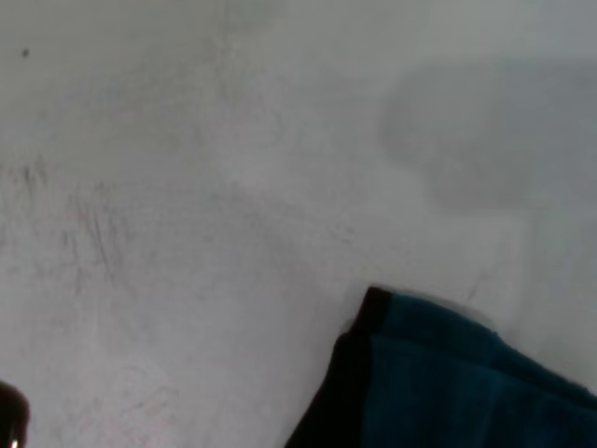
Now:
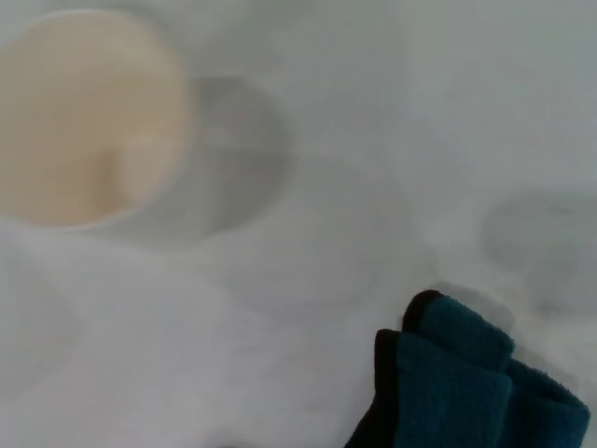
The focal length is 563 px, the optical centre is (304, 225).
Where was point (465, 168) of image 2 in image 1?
out of view
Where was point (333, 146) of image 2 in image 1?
out of view
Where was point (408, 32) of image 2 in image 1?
out of view
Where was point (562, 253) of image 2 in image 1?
[66, 99]
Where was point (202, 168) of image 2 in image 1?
out of view
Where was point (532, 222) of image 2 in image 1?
[22, 76]
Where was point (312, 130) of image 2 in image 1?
out of view
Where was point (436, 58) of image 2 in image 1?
out of view
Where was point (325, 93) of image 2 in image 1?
out of view
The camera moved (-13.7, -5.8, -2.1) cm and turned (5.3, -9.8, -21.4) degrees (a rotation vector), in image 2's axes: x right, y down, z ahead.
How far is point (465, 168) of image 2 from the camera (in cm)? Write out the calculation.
In image 1: out of view, so can't triangulate
Depth ≈ 24.5 cm
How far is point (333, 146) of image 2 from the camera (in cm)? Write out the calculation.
In image 1: out of view, so can't triangulate
Depth ≈ 25.2 cm
